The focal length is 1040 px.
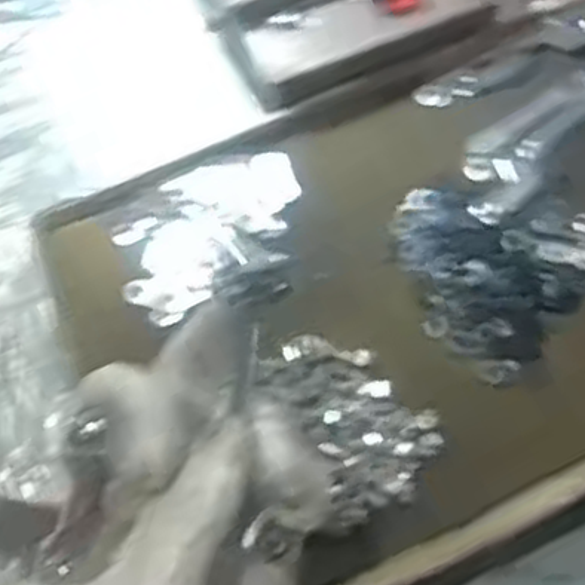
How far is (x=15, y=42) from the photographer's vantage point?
55.8cm

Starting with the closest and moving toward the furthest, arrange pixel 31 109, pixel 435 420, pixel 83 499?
pixel 83 499 < pixel 435 420 < pixel 31 109

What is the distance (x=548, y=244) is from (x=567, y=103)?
69 millimetres

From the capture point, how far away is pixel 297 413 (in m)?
0.427

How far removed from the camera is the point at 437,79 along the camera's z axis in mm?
461

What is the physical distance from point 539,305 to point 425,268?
50 mm

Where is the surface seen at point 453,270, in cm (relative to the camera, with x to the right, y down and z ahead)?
(6.8, -0.9, 44.1)

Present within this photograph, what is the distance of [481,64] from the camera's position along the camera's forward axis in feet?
1.492

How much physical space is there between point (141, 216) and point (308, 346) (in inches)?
3.64

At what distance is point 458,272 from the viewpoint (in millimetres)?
441

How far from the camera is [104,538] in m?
0.311

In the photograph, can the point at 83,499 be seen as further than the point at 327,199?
No

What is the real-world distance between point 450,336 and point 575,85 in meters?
0.130

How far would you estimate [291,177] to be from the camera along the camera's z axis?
45.8 centimetres

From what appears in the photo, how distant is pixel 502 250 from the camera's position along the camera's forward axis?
1.451 ft

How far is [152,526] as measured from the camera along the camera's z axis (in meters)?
0.295

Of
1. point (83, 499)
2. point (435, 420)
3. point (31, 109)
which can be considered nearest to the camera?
point (83, 499)

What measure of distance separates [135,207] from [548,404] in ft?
0.633

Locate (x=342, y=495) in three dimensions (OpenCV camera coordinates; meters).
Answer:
(0.020, 0.077, 0.416)

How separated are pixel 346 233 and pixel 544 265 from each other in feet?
0.280

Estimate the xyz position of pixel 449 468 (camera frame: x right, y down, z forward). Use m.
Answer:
(0.064, 0.070, 0.431)

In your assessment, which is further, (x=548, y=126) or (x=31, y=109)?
(x=31, y=109)

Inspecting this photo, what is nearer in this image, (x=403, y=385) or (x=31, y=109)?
(x=403, y=385)
